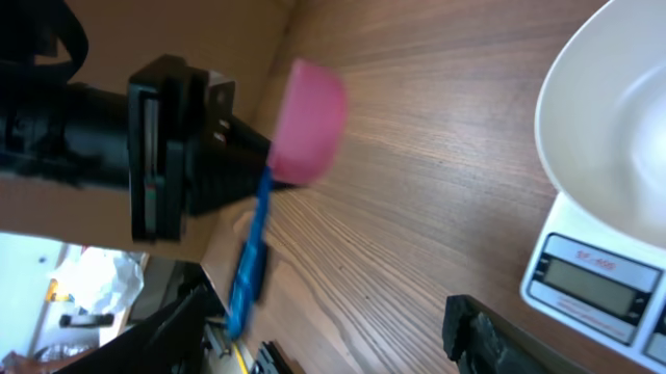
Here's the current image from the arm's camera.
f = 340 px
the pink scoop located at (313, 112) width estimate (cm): 4
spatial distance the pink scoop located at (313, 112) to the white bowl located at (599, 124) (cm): 20
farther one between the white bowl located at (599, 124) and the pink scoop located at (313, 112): white bowl
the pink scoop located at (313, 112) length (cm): 7
